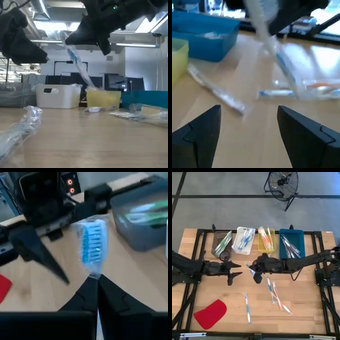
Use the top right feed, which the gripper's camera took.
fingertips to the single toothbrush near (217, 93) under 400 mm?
yes
